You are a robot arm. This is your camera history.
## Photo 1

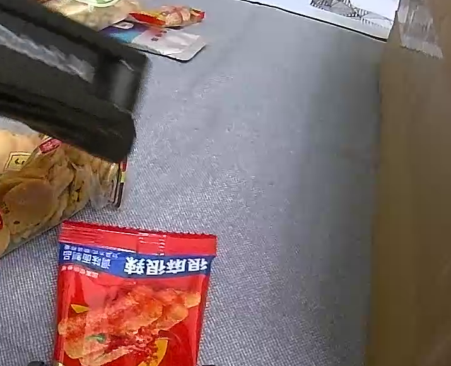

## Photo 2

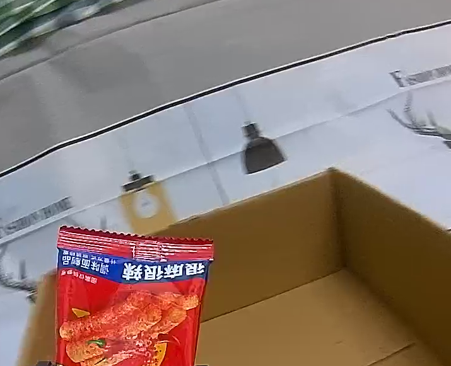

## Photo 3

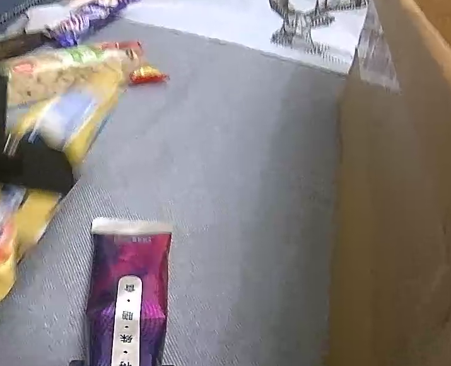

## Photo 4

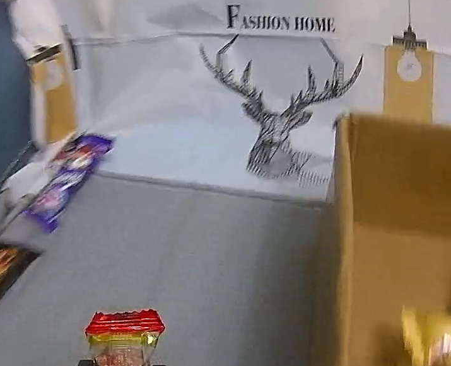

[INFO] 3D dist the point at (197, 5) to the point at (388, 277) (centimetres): 37.5
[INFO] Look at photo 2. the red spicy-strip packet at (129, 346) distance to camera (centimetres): 13.7
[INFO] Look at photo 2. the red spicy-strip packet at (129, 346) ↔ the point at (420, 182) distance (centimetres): 54.7
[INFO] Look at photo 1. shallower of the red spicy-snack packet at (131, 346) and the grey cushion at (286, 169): red spicy-snack packet
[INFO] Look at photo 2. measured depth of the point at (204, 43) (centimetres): 64.2
